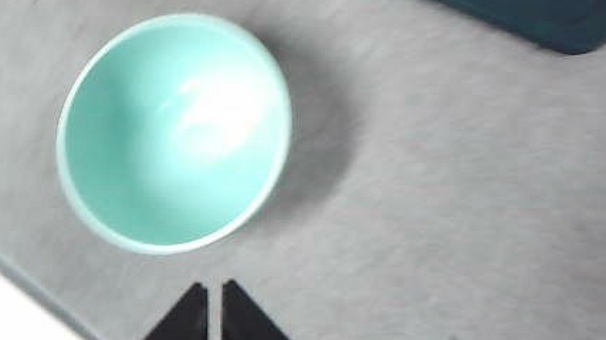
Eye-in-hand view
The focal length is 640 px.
220 millimetres: is the teal bowl at (176,122) wider than that? no
